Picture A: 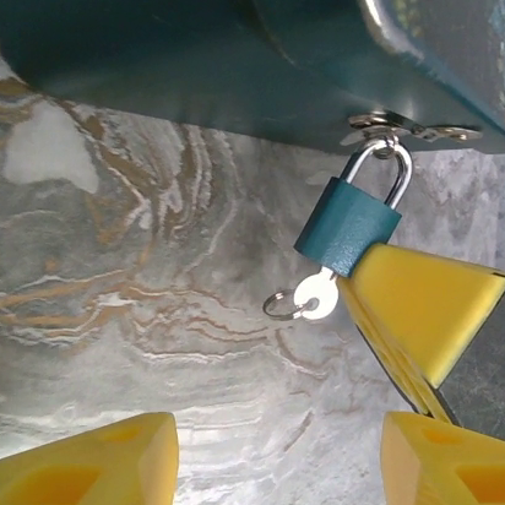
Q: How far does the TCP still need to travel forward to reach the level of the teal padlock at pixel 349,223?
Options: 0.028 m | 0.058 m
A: 0.058 m
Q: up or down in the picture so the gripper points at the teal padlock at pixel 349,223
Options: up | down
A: up
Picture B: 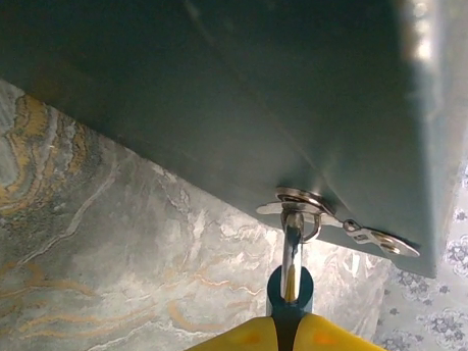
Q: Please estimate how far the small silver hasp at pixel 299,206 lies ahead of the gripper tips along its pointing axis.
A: 0.010 m
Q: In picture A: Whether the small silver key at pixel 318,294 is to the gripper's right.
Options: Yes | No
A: Yes
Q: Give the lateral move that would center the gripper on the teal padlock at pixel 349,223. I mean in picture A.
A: 0.020 m to the right
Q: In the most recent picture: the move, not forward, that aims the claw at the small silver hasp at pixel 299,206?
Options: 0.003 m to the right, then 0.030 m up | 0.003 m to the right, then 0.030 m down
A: 0.003 m to the right, then 0.030 m up
